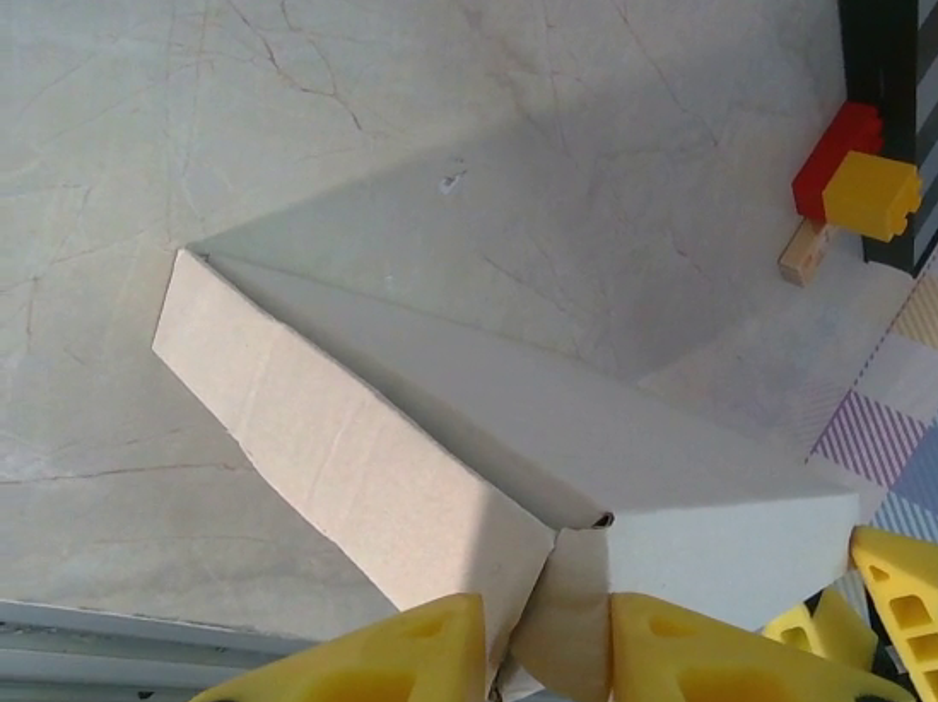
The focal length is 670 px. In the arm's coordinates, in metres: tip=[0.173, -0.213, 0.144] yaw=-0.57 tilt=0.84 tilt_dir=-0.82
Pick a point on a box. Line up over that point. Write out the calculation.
Box: pixel (513, 458)
Going straight down, the gripper lands at: (493, 588)
Offset right in the image ~ 0.016 m
Offset up in the image ~ 0.007 m
Image right, in the arm's axes = (cos(yaw), sin(yaw)) = (cos(-0.57), sin(-0.57)) = (0.842, -0.540)
Image up, in the arm's axes = (-sin(yaw), cos(yaw)) = (0.540, 0.842)
Move = offset right * image right + offset up * image up = 0.016 * (0.842, -0.540) + 0.007 * (0.540, 0.842) = (0.017, -0.003) m
Goal = tip + move = (0.173, -0.213) + (0.017, -0.003) = (0.190, -0.216) m
Length of the move = sqrt(0.017**2 + (-0.003)**2) = 0.017 m
Lined up before moving (within 0.02 m)? 0.017 < 0.02, so yes
